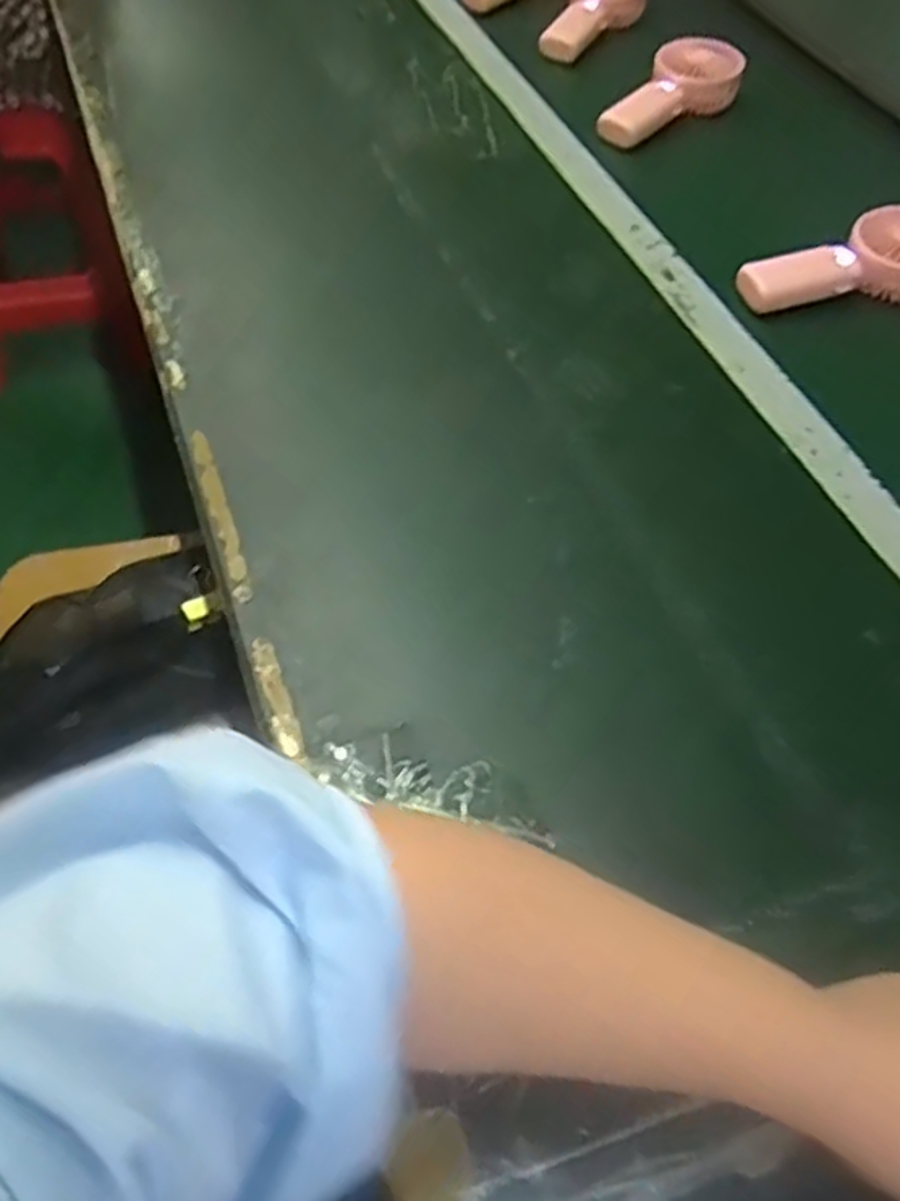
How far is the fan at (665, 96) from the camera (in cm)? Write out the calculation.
Opposite edges: (596, 123), (747, 62)
Real span ≈ 16.0 cm
Span in the image = sqrt((747 - 596)^2 + (123 - 62)^2) = 163 px
Focal length ≈ 920 px
Distance = focal length * real span / span in the image = 920 * 16.0 / 163 = 90.3 cm
